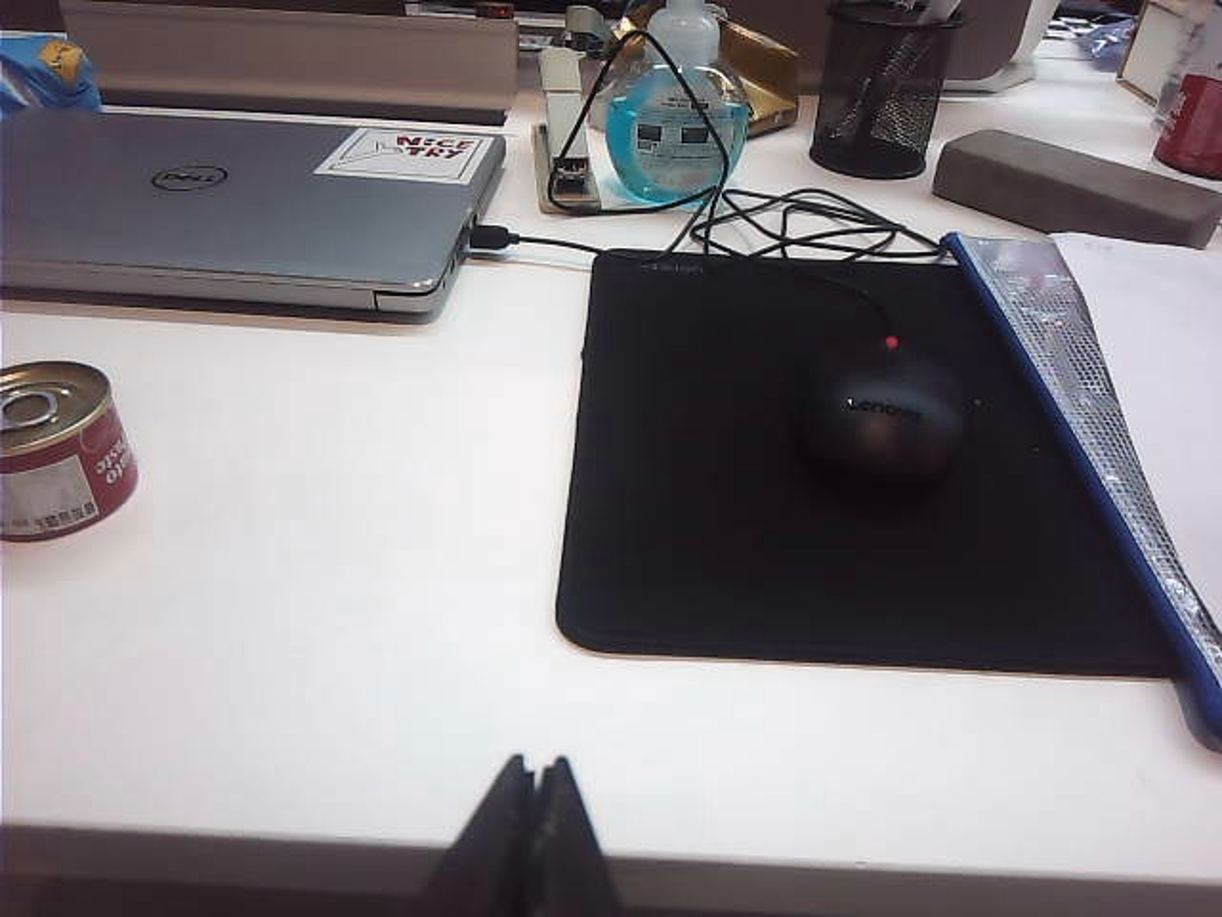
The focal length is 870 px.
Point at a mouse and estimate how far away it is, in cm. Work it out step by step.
Location: (881, 405)
Edge pixels: (802, 411), (963, 411)
Apparent span = 963 - 802 = 161 px
True span ≈ 5.8 cm
Depth = focal length × true span / apparent span = 870 × 5.8 / 161 = 31.3 cm
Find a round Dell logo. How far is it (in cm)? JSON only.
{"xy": [188, 176], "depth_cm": 49.6}
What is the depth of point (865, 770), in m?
0.234
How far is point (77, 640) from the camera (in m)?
0.257
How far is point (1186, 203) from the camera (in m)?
0.501
